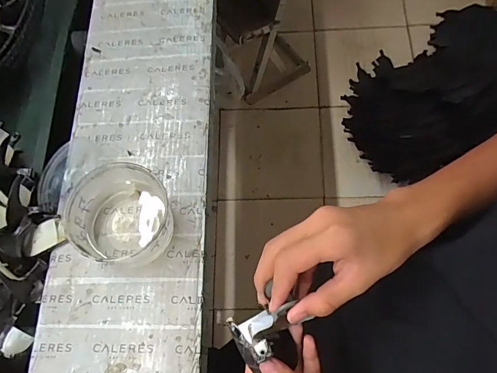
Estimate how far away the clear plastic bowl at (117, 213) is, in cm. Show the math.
Endpoints: (61, 214), (172, 214)
Real size ~ 13.5 cm
Apparent size = 172 - 61 = 111 px
Focal length ~ 380 px
Distance = focal length * real size / apparent size = 380 * 13.5 / 111 = 46.2 cm
